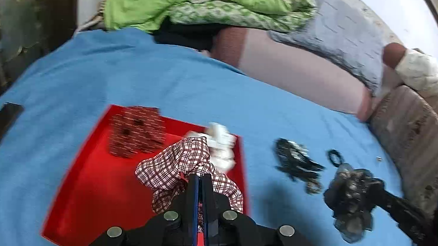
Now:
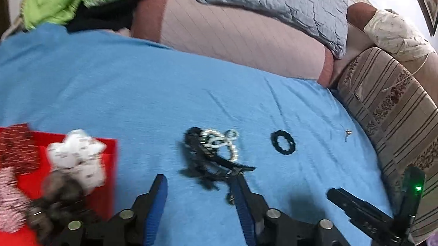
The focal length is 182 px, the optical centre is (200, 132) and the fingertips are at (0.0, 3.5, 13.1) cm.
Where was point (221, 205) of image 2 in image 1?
[304, 193]
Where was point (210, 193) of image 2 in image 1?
[295, 184]
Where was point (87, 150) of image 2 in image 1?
[227, 139]
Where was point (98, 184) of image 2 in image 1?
[231, 167]
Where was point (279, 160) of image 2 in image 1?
[333, 170]
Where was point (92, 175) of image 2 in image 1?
[229, 159]
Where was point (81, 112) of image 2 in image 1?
[191, 112]
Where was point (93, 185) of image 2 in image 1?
[229, 167]
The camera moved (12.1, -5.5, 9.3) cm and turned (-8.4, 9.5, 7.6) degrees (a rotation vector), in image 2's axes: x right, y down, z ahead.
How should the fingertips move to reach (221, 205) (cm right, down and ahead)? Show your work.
Same point in image 1: (304, 193)
Lens distortion: too large to triangulate
Depth ~ 23.9 cm
Right of the camera ~ 2.9 cm
Down from the camera ~ 10.3 cm
Offset = (right, down, depth) - fingertips = (2.9, 10.3, 23.9) - (0.0, 3.5, 13.1) = (2.9, 6.8, 10.8) cm
Is that point where the fingertips would close? no
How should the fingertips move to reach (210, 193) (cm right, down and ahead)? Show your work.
Same point in image 1: (295, 184)
Lens distortion: too large to triangulate
Depth ~ 24.8 cm
Right of the camera ~ 1.3 cm
Down from the camera ~ 8.7 cm
Offset = (right, down, depth) - fingertips = (1.3, 8.7, 24.8) - (0.0, 3.5, 13.1) = (1.3, 5.2, 11.7) cm
Is that point where the fingertips would close? no
